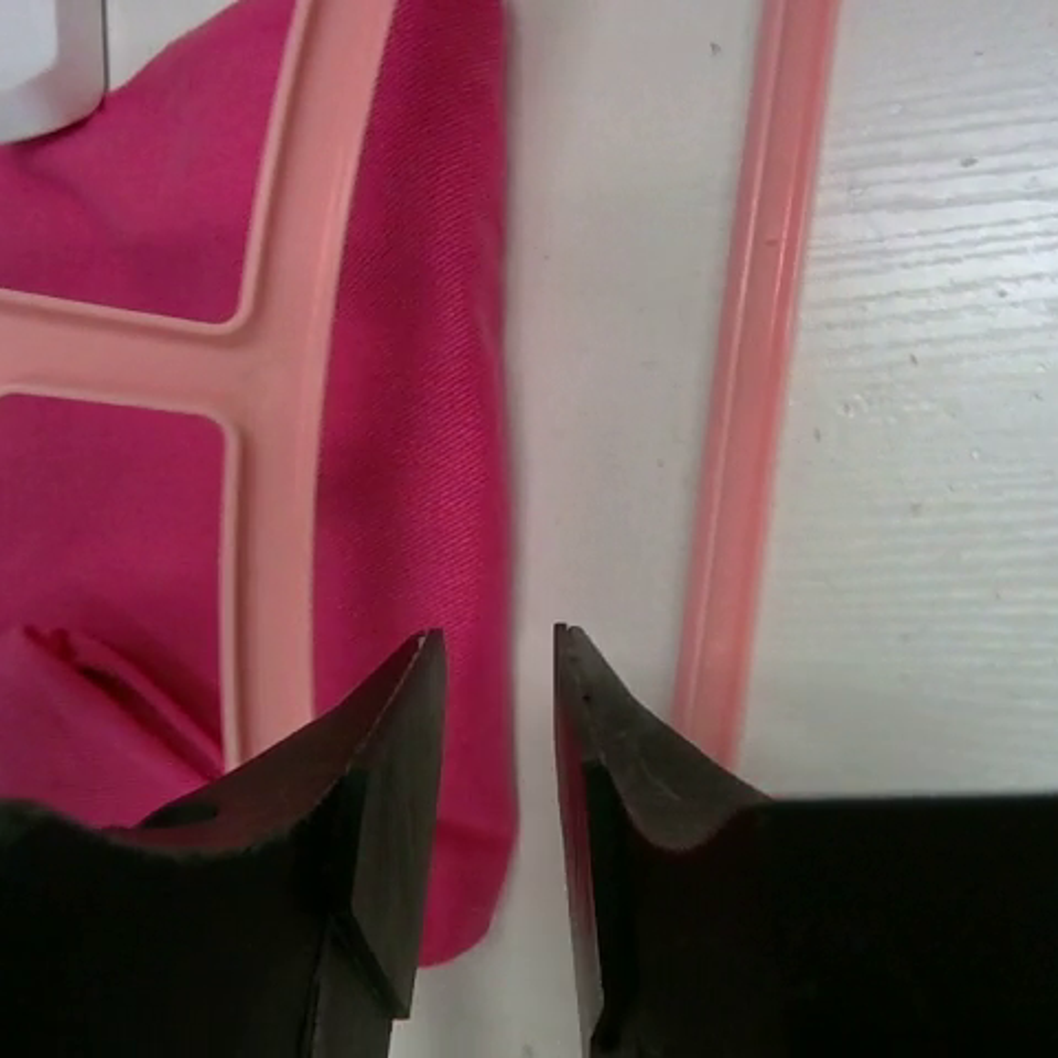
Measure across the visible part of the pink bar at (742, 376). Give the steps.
Physical size ≈ 1.5 cm
Edges: (715, 373), (783, 382)
Size in pixels = √((783 - 715)² + (382 - 373)²) = 69 px
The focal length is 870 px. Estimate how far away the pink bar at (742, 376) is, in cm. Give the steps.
Distance = focal length × physical size / size in pixels = 870 × 1.5 / 69 = 18.9 cm
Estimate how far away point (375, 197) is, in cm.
20.5
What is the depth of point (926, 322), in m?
0.185
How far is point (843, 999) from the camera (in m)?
0.029
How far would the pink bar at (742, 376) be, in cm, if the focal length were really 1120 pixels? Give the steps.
Distance = focal length × physical size / size in pixels = 1120 × 1.5 / 69 = 24.3 cm
